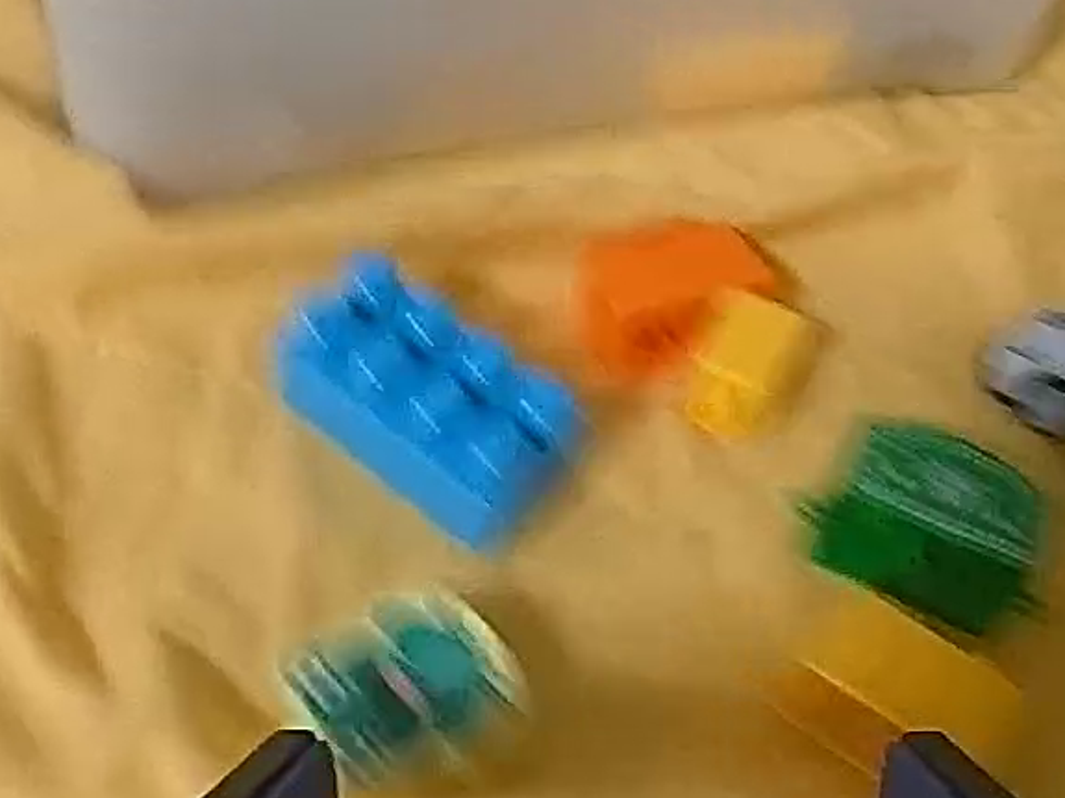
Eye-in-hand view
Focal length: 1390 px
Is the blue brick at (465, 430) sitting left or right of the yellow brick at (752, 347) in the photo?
Left.
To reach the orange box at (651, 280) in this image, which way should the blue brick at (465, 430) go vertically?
Up.
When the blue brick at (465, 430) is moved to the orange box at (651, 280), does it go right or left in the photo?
Right.
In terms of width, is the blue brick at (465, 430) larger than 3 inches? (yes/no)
No.
